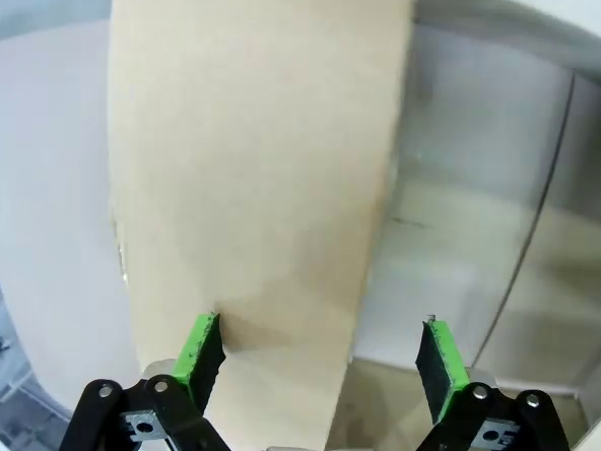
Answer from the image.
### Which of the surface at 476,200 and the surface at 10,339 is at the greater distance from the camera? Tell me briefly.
That's the surface at 10,339.

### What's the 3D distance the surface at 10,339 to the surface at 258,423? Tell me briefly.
That's roughly 3036 mm.

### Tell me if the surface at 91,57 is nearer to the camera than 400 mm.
Yep.

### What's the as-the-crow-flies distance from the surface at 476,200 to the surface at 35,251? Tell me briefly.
About 453 mm apart.

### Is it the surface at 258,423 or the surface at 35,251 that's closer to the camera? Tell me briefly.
That would be the surface at 258,423.

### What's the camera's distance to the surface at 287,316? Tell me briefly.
The camera is 149 mm from the surface at 287,316.

